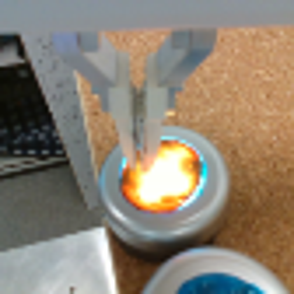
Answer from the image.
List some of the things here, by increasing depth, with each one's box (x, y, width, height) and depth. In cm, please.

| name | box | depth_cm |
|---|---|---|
| round silver container | [144, 248, 146, 46] | 15.6 |
| round silver container | [98, 126, 130, 130] | 17.2 |
| grey metal panel | [0, 228, 119, 66] | 62.1 |
| grey metal panel | [21, 35, 77, 171] | 103.2 |
| black keyboard | [0, 63, 63, 95] | 160.6 |

